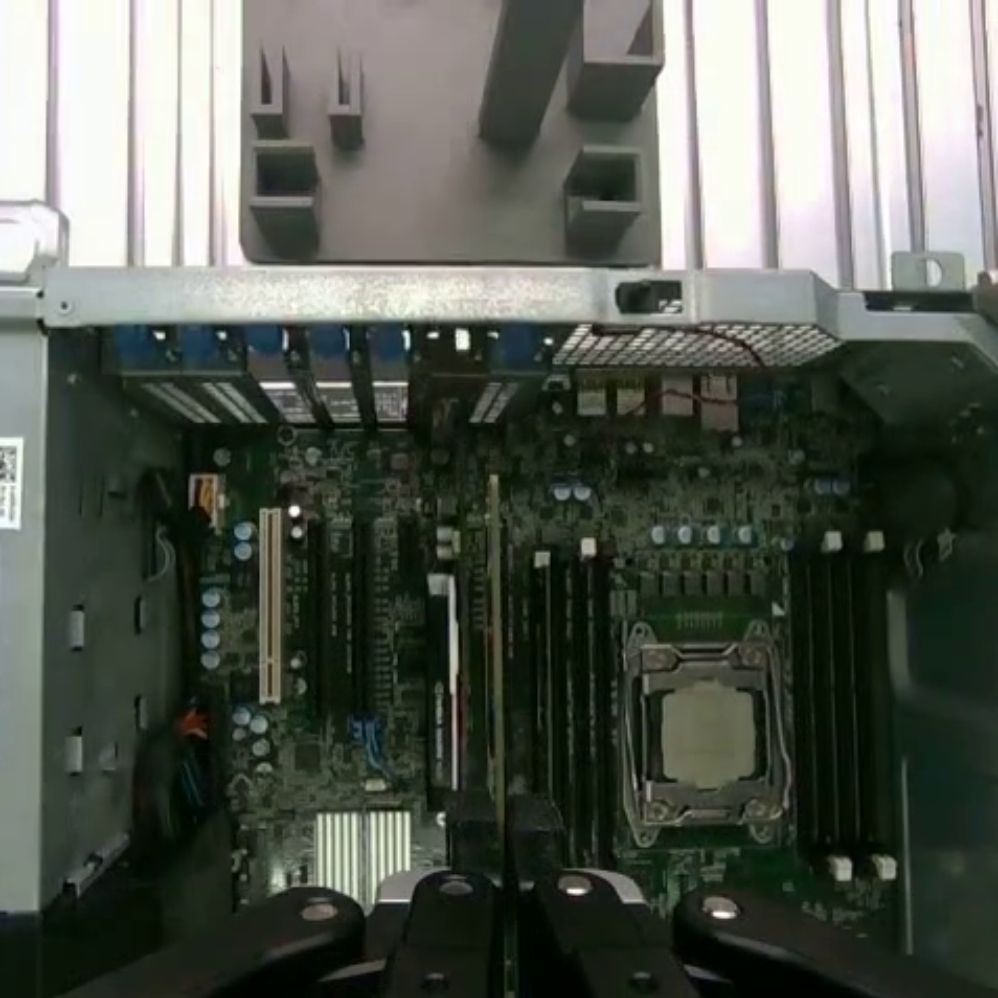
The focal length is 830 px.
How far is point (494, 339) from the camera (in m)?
0.273
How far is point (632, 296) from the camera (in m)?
0.241
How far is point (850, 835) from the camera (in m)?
0.381
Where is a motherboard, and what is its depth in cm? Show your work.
Position in the image: (601, 601)
Edges: (203, 676), (883, 652)
Size in the image = sqrt((883 - 203)^2 + (676 - 652)^2) = 680 px
Physical size: about 31.7 cm
Depth = focal length * physical size / size in the image = 830 * 31.7 / 680 = 38.7 cm
